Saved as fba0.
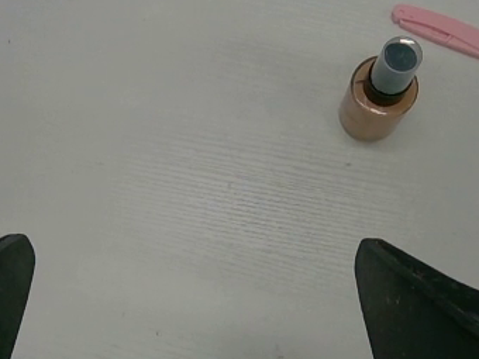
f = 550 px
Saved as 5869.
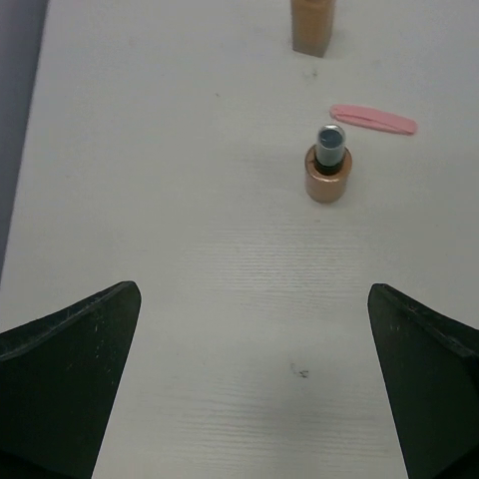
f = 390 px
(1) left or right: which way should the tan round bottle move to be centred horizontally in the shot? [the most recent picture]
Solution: left
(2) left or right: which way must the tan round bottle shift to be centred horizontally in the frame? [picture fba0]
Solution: left
